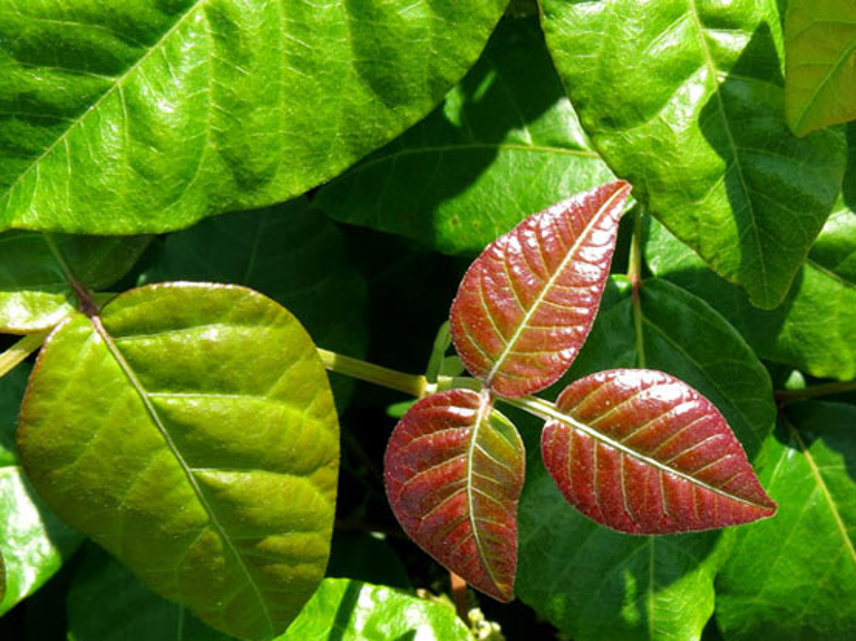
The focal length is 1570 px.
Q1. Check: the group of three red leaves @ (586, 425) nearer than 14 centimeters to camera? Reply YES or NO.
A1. NO.

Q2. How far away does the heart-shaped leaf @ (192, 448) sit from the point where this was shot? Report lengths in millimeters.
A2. 293 millimeters.

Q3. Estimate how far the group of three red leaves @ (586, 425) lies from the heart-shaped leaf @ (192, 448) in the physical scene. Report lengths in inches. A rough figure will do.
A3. 3 inches.

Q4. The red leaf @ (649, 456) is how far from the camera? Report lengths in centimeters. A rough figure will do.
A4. 29 centimeters.

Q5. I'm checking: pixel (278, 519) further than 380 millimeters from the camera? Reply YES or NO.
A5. NO.

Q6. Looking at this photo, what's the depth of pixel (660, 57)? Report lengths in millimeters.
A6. 302 millimeters.

